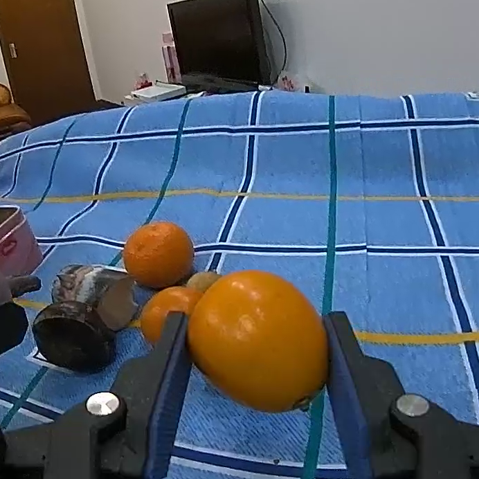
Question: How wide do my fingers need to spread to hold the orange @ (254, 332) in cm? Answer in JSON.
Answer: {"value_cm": 3.9}

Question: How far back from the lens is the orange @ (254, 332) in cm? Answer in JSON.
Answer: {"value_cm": 10.0}

